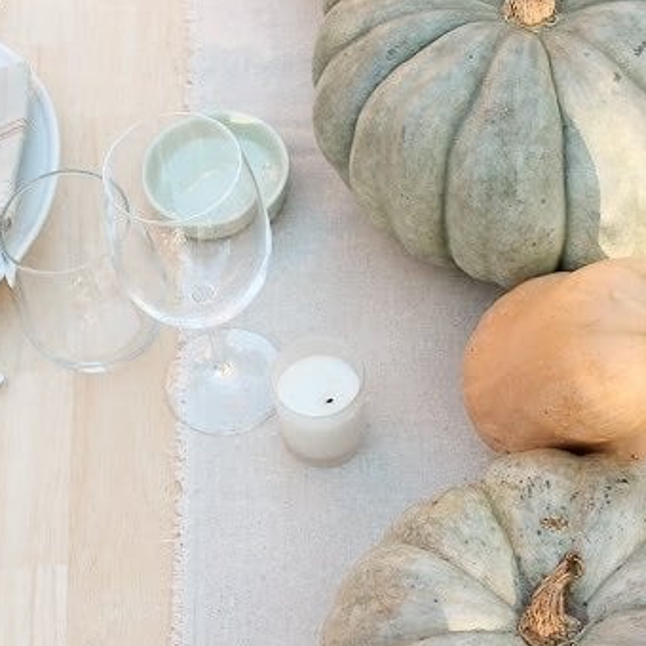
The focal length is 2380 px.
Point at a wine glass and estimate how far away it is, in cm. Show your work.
Pixel: (194, 261)
Edges: (160, 116), (232, 432)
Apparent size = sqrt((232 - 160)^2 + (432 - 116)^2) = 324 px
Real size ≈ 17.6 cm
Depth = focal length * real size / apparent size = 2380 * 17.6 / 324 = 129.3 cm
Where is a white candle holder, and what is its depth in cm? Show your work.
Pixel: (320, 399)
Edges: (310, 337), (329, 462)
Apparent size = sqrt((329 - 310)^2 + (462 - 337)^2) = 126 px
Real size ≈ 7.1 cm
Depth = focal length * real size / apparent size = 2380 * 7.1 / 126 = 134.1 cm
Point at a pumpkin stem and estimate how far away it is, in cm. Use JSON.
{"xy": [551, 608], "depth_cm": 115.3}
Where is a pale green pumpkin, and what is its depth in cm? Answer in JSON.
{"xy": [534, 76], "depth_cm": 132.3}
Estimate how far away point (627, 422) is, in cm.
126.0
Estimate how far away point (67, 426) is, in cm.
139.0
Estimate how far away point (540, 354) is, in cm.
126.5
